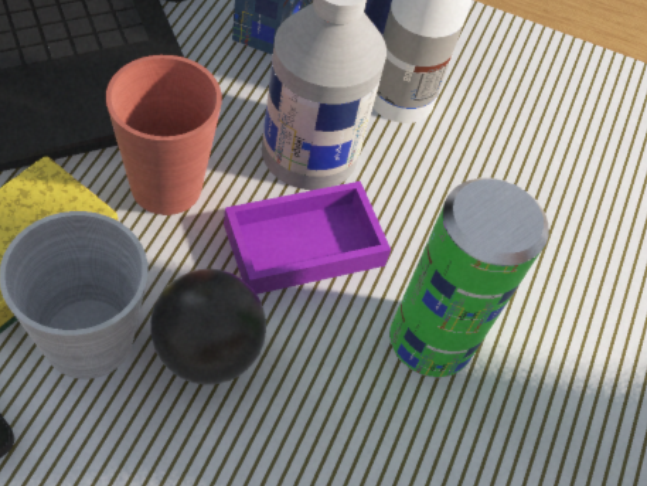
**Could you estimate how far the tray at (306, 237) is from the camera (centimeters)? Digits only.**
56.5

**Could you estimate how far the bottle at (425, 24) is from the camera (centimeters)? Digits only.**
56.5

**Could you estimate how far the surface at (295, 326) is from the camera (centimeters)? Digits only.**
52.9

